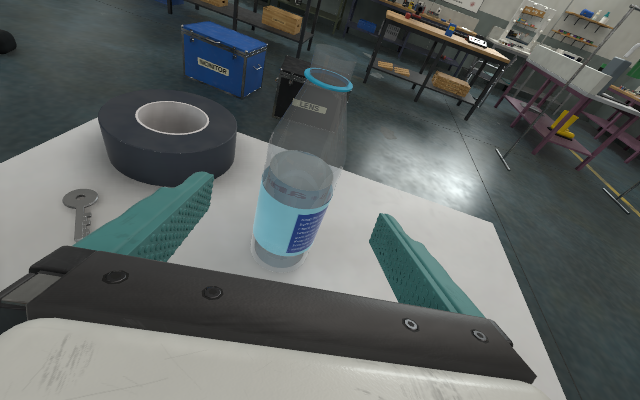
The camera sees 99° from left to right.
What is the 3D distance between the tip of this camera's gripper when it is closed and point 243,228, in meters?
0.144

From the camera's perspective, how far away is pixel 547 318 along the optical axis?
1669mm

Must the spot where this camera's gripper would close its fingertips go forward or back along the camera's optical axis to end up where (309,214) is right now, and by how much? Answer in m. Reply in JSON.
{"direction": "forward", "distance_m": 0.038}

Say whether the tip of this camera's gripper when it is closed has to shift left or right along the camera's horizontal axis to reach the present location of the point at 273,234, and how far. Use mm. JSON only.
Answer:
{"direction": "left", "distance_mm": 25}

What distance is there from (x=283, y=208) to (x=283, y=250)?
0.052 meters

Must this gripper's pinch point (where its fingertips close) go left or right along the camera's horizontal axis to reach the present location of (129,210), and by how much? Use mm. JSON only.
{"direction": "left", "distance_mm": 58}

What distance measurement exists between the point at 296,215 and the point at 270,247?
0.051 m

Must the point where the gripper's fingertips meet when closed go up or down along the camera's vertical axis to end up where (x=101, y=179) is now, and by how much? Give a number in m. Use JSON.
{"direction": "up", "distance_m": 0.030}

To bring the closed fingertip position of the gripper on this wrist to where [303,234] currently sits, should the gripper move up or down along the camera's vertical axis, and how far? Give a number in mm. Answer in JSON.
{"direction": "down", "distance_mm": 23}

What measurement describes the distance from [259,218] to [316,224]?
0.051m

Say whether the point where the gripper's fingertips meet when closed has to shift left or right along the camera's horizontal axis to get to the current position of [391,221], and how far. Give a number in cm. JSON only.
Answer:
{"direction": "right", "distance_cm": 6.2}

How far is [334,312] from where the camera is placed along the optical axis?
69 millimetres

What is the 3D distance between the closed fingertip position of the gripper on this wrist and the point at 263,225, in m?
0.067

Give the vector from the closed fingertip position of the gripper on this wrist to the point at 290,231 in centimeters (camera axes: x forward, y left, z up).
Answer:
(4.8, 0.9, -2.0)

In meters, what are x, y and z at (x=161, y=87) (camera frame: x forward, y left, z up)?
(2.389, 1.375, 0.976)

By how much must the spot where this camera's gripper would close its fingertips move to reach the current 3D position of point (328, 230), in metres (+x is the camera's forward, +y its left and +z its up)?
(0.157, -0.026, -0.031)

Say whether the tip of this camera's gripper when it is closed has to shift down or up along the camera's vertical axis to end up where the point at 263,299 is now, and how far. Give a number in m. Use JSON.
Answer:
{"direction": "down", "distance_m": 0.017}

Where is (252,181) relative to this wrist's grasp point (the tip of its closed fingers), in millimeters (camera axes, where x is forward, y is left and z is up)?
(184, 75, 32)

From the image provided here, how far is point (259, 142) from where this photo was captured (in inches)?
17.36

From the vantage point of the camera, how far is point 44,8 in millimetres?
2901
